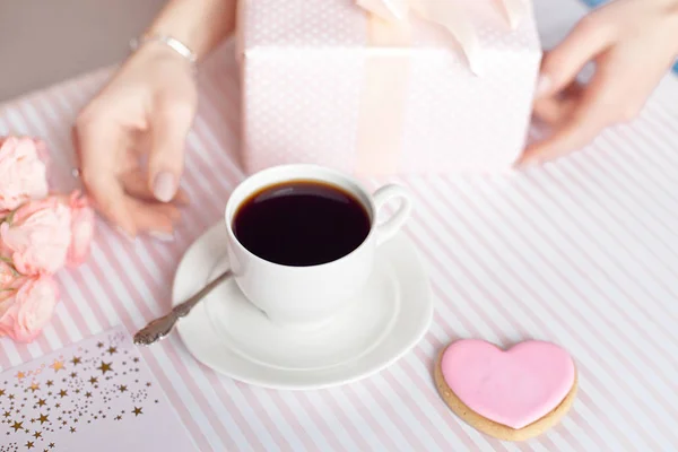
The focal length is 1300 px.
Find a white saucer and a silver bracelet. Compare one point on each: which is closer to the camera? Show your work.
White saucer: at (303, 350), depth ≈ 75.5 cm
Silver bracelet: at (168, 43), depth ≈ 89.1 cm
Comparison: 75.5 < 89.1
Answer: white saucer
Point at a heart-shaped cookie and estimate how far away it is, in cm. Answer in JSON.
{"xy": [506, 385], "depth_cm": 73.8}
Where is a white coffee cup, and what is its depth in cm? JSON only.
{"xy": [311, 280], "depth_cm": 72.5}
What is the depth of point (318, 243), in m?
0.748
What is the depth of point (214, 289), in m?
0.778
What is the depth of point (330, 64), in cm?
80.9
